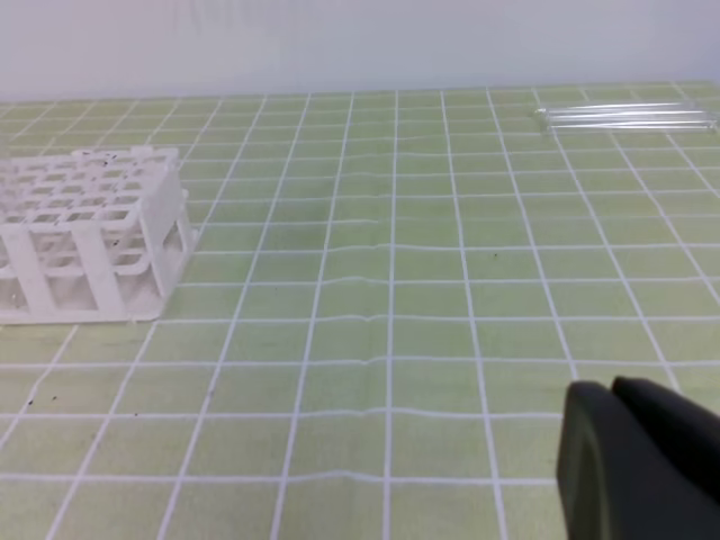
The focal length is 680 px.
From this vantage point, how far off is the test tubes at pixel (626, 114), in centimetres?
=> 64.1 centimetres.
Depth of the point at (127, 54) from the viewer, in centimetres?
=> Estimated at 75.2 centimetres.
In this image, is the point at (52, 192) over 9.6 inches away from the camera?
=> yes
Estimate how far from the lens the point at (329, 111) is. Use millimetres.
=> The depth is 688 millimetres.
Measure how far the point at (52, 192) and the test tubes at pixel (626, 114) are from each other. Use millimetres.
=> Close to 502 millimetres.
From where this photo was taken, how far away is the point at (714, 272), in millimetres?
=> The depth is 419 millimetres.
